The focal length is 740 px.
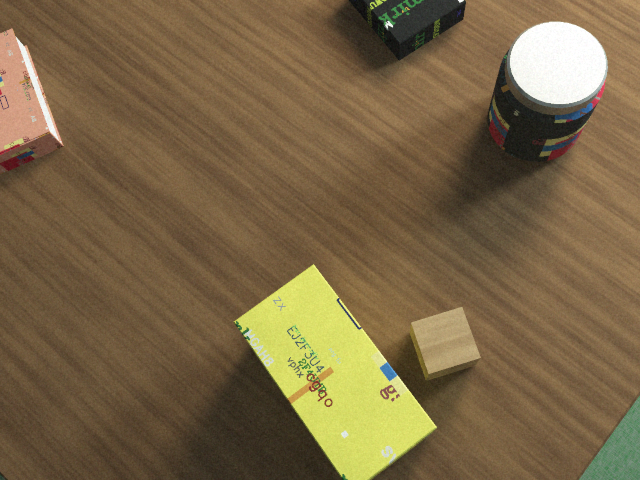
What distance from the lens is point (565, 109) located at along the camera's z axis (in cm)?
53.1

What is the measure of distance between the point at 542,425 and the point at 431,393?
0.279 feet

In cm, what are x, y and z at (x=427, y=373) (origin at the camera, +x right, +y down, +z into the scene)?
(7.9, 9.8, 54.0)

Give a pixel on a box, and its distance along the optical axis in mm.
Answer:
[334, 377], 501 mm

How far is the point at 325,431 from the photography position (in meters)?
0.49

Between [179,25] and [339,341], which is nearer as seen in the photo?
[339,341]

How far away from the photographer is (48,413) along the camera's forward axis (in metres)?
0.59

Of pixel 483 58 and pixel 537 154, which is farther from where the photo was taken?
pixel 483 58

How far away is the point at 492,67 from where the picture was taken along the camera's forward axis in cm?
64.8

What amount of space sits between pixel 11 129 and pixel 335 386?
1.204 feet

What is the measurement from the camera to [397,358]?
0.58m

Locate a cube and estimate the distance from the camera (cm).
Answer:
(444, 343), 53.9 cm

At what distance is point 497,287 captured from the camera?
23.14 inches

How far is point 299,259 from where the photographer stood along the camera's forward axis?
2.001 feet

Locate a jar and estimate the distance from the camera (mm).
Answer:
[546, 90], 531 mm

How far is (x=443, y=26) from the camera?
65.3cm

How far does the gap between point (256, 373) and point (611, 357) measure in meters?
0.27

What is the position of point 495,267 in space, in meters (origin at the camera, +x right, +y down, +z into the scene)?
(0.141, 0.022, 0.593)

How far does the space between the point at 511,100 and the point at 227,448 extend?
0.34 m

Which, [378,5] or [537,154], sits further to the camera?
[378,5]
